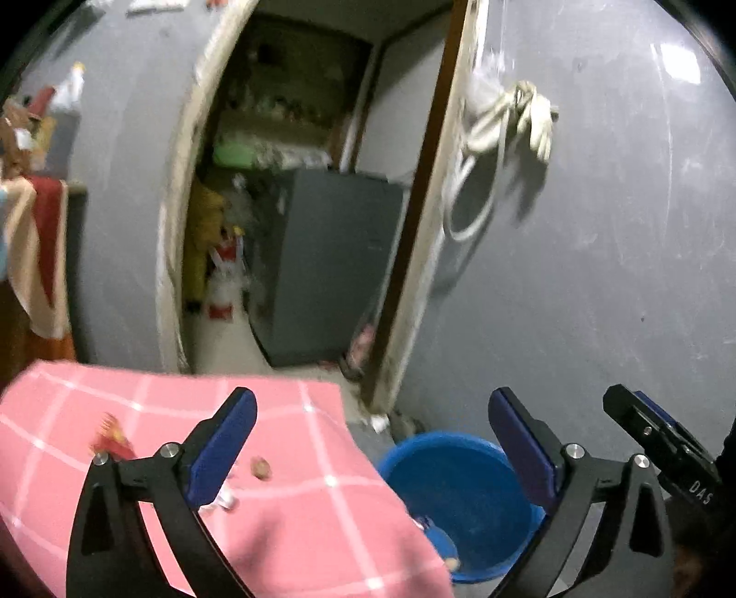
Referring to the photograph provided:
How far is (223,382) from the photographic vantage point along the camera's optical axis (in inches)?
12.71

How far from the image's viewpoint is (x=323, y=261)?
107.9 cm

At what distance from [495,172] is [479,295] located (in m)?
0.377

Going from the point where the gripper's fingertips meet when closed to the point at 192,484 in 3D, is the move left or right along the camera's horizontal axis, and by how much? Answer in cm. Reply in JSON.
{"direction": "left", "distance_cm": 4.8}

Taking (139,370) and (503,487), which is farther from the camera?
(139,370)

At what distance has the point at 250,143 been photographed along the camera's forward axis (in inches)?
57.56

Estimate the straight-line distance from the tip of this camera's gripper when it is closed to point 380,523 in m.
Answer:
0.155

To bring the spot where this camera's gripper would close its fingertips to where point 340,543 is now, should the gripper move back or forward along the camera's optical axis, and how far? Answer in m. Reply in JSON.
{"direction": "forward", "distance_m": 0.031}

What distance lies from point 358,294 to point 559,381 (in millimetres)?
873

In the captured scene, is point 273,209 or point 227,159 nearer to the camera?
point 273,209

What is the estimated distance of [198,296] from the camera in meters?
1.383

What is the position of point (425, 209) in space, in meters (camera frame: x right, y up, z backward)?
(0.171, 0.308, -0.818)

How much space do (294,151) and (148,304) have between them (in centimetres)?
153.1

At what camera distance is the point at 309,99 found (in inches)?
58.87

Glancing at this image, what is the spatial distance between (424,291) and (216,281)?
1130 mm

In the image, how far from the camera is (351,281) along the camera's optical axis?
1.181m

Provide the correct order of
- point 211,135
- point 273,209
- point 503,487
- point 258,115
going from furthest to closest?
point 258,115 > point 211,135 > point 273,209 > point 503,487

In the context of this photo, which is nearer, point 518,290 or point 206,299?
point 518,290

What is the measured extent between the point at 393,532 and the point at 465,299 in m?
0.770

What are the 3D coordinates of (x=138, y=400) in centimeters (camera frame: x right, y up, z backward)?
(-27.0, -10.5, -23.4)

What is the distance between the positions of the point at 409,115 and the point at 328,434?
4.699 ft

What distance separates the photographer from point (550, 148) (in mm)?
562

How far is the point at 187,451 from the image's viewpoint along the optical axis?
0.205 feet

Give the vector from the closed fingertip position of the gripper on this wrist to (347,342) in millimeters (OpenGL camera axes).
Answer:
(-102, -117, -1170)

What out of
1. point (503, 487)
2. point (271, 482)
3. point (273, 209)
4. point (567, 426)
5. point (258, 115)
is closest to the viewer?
point (271, 482)

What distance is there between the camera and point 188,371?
655 mm

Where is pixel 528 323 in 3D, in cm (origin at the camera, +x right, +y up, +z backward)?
(41.8, -3.4, -66.3)
